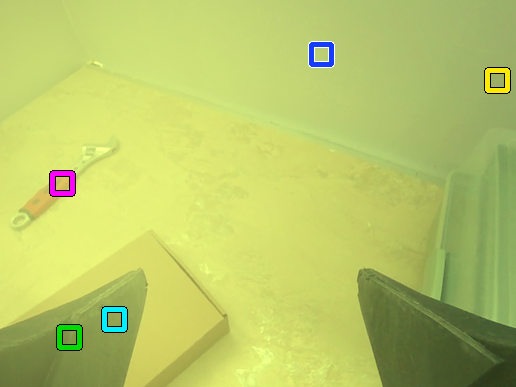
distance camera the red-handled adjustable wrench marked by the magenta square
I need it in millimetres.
675 mm
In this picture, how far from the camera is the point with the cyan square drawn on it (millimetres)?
111 mm
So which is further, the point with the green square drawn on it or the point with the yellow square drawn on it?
the point with the yellow square drawn on it
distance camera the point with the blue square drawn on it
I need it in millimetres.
646 mm
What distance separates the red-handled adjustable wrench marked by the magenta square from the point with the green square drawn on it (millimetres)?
674 mm
